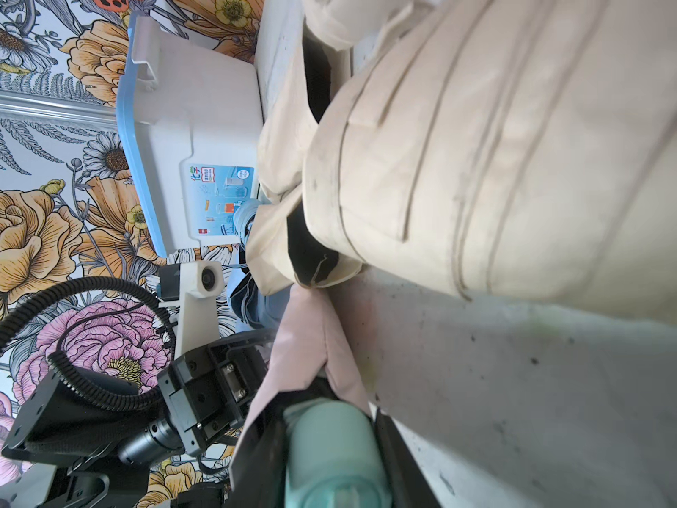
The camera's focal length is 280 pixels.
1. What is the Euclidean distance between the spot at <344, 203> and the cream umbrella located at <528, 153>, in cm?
5.1 centimeters
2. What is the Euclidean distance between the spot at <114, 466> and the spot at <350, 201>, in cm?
32.3 centimeters
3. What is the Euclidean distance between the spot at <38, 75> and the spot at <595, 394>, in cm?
93.6 centimeters
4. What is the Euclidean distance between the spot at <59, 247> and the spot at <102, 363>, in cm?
27.2 centimeters
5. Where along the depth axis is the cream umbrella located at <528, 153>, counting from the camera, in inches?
1.7 inches
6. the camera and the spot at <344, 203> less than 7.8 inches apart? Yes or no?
yes
